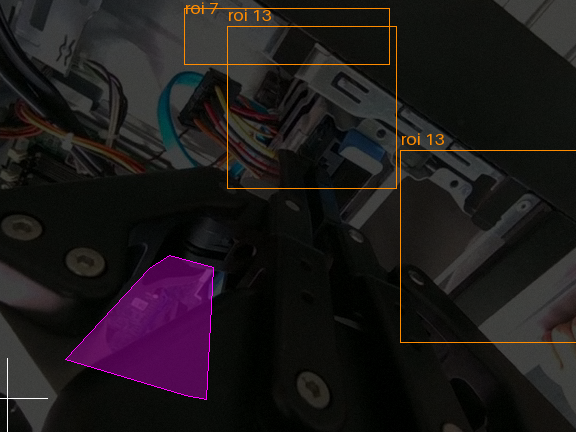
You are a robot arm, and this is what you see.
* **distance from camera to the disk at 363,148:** 157 millimetres
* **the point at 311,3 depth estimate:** 121 millimetres
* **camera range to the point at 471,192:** 166 millimetres
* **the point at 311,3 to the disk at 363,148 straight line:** 55 millimetres
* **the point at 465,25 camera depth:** 124 millimetres
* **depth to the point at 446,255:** 187 millimetres
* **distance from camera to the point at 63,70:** 237 millimetres
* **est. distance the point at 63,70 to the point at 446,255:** 227 millimetres
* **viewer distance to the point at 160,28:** 283 millimetres
